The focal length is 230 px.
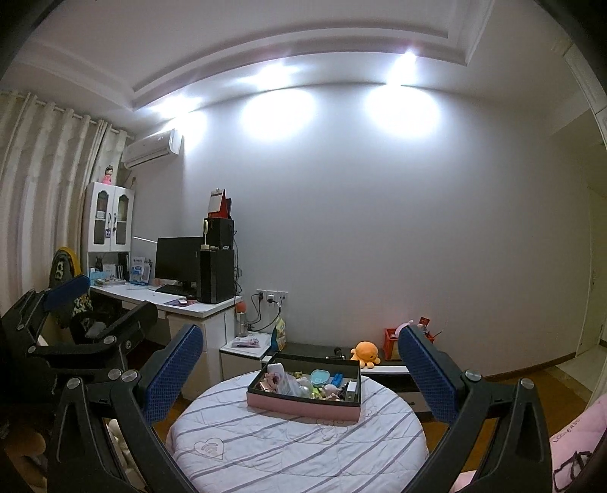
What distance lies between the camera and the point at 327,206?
161.8cm

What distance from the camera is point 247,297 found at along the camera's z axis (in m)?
1.757

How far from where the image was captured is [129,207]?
6.603ft

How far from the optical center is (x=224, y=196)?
154.4cm

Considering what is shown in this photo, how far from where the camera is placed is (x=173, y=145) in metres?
1.814

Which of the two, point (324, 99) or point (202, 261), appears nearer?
point (202, 261)

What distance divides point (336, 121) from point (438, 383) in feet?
6.237

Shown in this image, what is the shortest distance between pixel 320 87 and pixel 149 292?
2259 millimetres

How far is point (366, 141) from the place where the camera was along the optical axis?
1.542 meters

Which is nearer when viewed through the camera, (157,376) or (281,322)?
(157,376)

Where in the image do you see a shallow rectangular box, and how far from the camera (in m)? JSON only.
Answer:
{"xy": [304, 407], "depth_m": 0.466}

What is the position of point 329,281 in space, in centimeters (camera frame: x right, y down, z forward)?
(21.6, 15.2, 162.5)

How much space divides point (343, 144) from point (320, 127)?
0.242 metres

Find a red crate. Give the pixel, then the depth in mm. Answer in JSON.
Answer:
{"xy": [392, 343], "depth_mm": 1342}

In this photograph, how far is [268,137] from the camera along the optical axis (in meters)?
1.702

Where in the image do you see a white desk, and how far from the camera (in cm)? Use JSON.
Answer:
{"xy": [201, 308], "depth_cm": 132.5}

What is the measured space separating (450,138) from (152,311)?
2.076 meters

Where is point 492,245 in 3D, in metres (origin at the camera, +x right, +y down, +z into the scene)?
(1.506, -0.113, 1.352)

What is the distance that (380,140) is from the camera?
152.1cm

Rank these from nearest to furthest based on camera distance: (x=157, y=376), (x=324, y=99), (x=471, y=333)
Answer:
(x=157, y=376) < (x=471, y=333) < (x=324, y=99)

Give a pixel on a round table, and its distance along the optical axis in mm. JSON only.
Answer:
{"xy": [296, 448], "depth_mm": 355}

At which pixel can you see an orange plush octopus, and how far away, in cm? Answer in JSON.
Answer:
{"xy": [365, 352], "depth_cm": 129.4}
